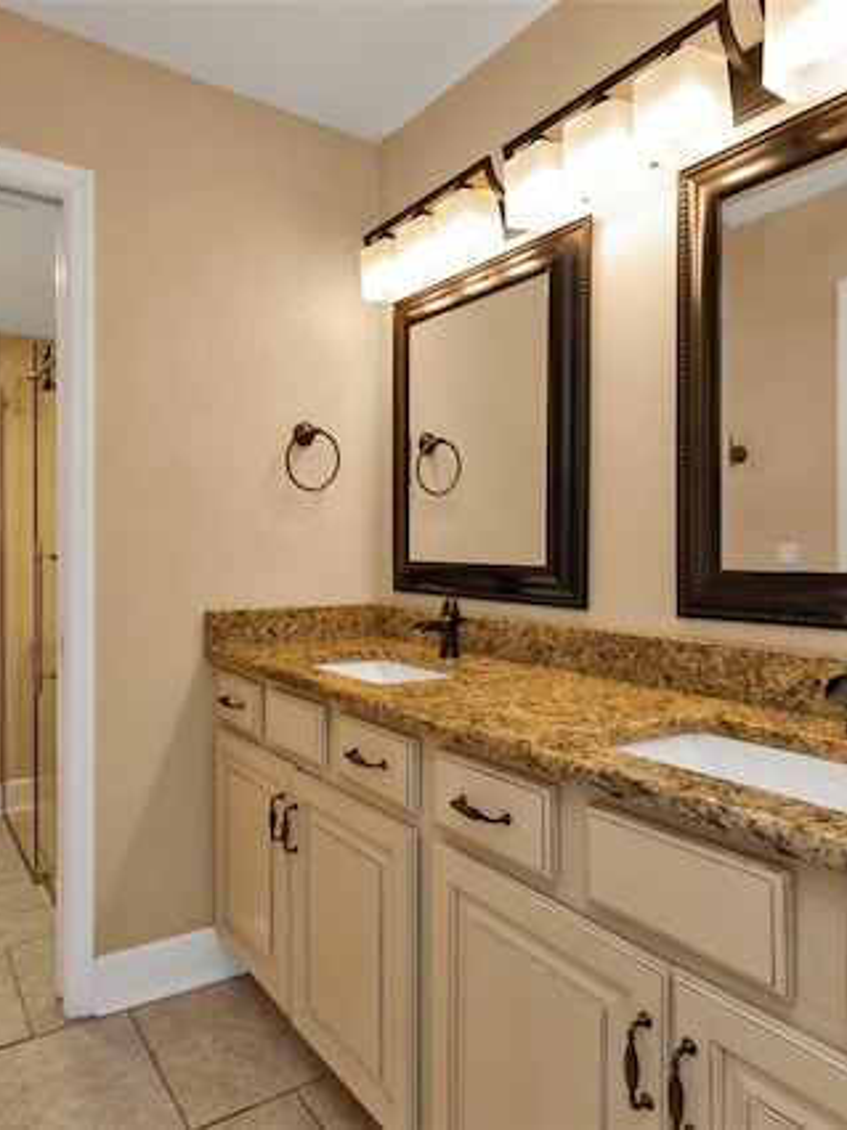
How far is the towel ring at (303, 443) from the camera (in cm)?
216.8
